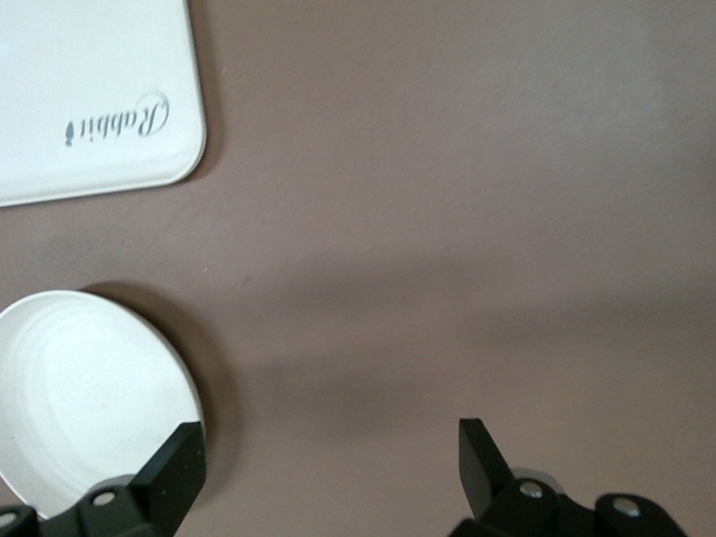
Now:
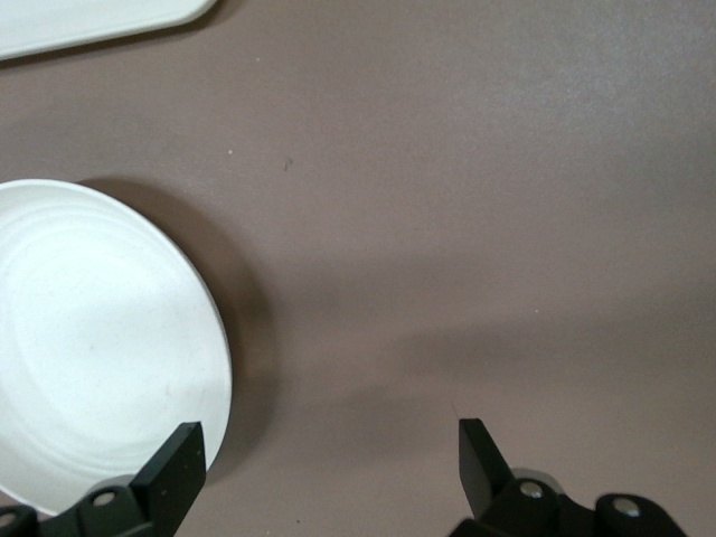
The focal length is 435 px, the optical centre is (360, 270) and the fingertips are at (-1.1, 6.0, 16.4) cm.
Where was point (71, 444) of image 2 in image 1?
[86, 477]
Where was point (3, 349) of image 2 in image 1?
[39, 405]
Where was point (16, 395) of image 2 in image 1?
[47, 438]
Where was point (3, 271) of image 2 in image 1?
[38, 352]
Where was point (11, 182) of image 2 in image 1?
[30, 296]
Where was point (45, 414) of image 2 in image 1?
[68, 453]
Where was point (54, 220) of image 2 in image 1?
[66, 316]
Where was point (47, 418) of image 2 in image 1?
[69, 456]
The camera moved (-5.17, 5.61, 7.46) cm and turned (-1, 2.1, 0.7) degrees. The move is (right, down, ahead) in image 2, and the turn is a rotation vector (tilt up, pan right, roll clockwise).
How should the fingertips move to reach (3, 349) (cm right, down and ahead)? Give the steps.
Same point in image 1: (39, 405)
Lens distortion: small
With the camera's turn undone = (39, 405) rotated by (1, -2.1, -0.7) degrees = (17, 404)
Shift in y = 404 − 349 = 55 px
Pixels from centre = 404 − 270 = 134 px
Depth = (focal length × move down − pixels from centre × move ahead) ÷ shift = (435 × 5.61 − 134 × 7.46) ÷ 55 = (2440.35 − 999.64) ÷ 55 = 1440.71 ÷ 55 = 26.2 cm
Right of the camera ≈ -21.8 cm
Down from the camera ≈ 4.8 cm
From the fingertips = (right, down, depth) − fingertips = (-21.8, 4.8, 26.2) − (-1.1, 6.0, 16.4) = (-20.7, -1.2, 9.8) cm
Between the fingers? no
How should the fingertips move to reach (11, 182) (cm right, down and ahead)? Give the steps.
Same point in image 1: (30, 296)
Lens distortion: small
With the camera's turn undone = (30, 296) rotated by (1, -2.1, -0.7) degrees = (5, 293)
Shift in y = 293 − 182 = 111 px
Pixels from centre = 293 − 270 = 23 px
Depth = (focal length × move down − pixels from centre × move ahead) ÷ shift = (435 × 5.61 − 23 × 7.46) ÷ 111 = (2440.35 − 171.58) ÷ 111 = 2268.77 ÷ 111 = 20.4 cm
Right of the camera ≈ -16.6 cm
Down from the camera ≈ -4.2 cm
From the fingertips = (right, down, depth) − fingertips = (-16.6, -4.2, 20.4) − (-1.1, 6.0, 16.4) = (-15.5, -10.2, 4.0) cm
Between the fingers? no
